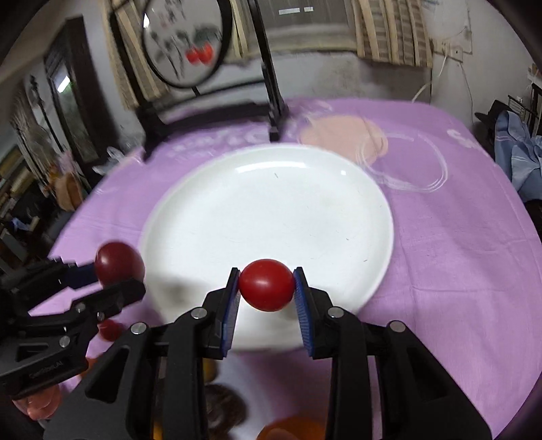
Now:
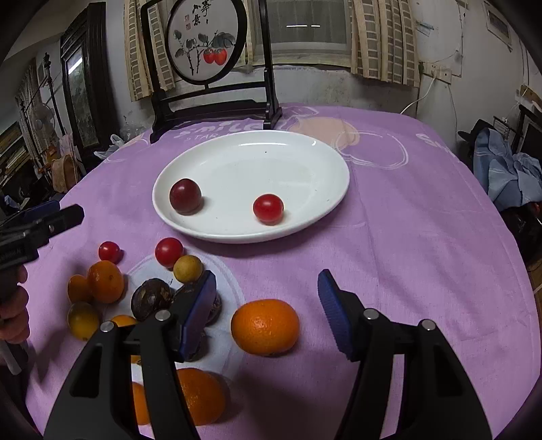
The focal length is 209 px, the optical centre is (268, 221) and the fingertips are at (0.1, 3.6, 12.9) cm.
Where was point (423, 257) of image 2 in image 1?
[469, 328]
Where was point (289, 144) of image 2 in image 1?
[306, 164]
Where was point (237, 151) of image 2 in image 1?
[242, 177]
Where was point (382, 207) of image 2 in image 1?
[428, 257]
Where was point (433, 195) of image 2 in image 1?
[480, 226]
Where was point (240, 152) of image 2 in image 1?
[246, 178]
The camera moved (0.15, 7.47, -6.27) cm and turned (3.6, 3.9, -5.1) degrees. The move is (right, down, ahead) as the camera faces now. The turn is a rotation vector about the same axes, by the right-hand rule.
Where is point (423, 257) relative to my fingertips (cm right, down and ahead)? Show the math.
Same point in image 1: (469, 328)
Lens distortion: too large to triangulate
Depth by eye ≈ 16.4 cm
Right of the camera ≈ 15.5 cm
Down from the camera ≈ 3.6 cm
From the fingertips = (right, down, depth) - fingertips = (15.5, 3.6, 16.4) - (0.1, 3.6, 12.9) = (15.4, 0.0, 3.5) cm
Would the fingertips close on that exact spot? no
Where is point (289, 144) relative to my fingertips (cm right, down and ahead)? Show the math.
Same point in image 1: (306, 164)
Lens distortion: too large to triangulate
Depth by eye ≈ 33.0 cm
Right of the camera ≈ 3.6 cm
Down from the camera ≈ -12.9 cm
From the fingertips = (right, down, depth) - fingertips = (3.6, -12.9, 33.0) - (0.1, 3.6, 12.9) = (3.5, -16.5, 20.1) cm
Would the fingertips close on that exact spot? no
